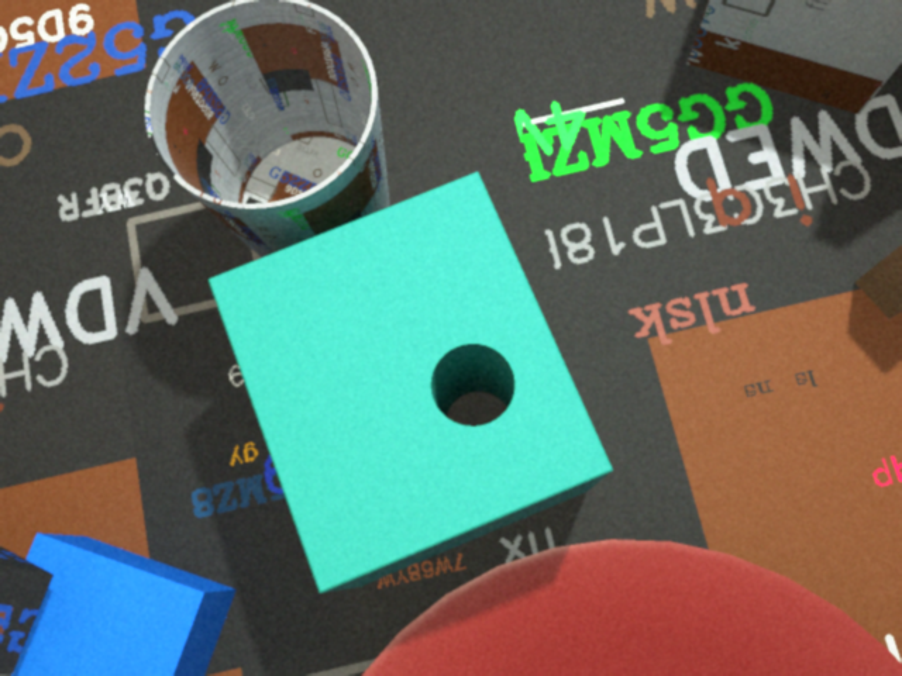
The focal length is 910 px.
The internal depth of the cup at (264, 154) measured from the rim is 0.075 m.
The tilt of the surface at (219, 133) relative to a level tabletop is 86°.
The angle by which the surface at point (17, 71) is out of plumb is 90°.
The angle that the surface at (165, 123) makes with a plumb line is 4°.
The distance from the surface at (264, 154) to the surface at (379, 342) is 0.116 m.
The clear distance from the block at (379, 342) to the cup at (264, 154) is 0.007 m.
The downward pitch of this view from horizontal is 76°.
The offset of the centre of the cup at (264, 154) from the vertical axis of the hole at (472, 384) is 0.098 m.
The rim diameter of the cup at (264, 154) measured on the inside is 0.062 m.
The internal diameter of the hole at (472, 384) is 0.022 m.
